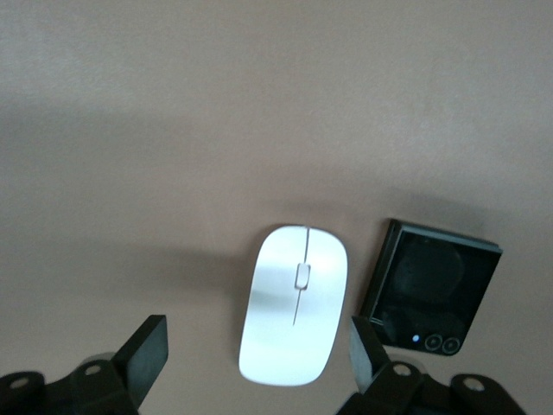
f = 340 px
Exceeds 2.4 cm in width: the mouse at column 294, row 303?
yep
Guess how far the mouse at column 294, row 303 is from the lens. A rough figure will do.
About 8 in from the camera.
